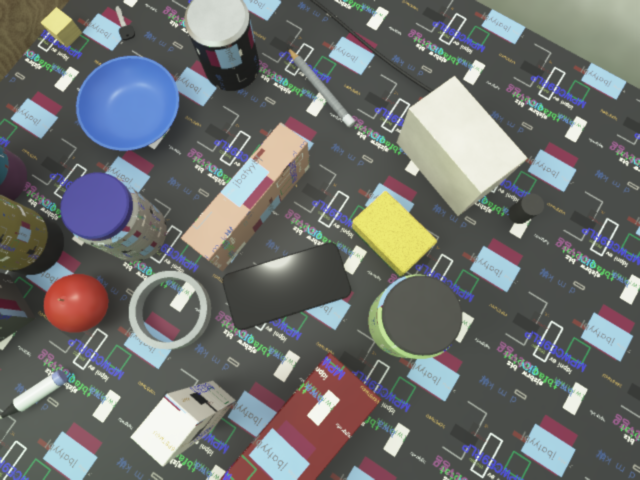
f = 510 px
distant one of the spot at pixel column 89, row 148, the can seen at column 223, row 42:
the spot at pixel column 89, row 148
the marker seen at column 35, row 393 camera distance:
58.1 cm
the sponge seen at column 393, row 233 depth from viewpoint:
59.9 cm
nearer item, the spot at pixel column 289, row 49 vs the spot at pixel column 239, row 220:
the spot at pixel column 239, row 220
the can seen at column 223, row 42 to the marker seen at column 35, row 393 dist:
45.3 cm
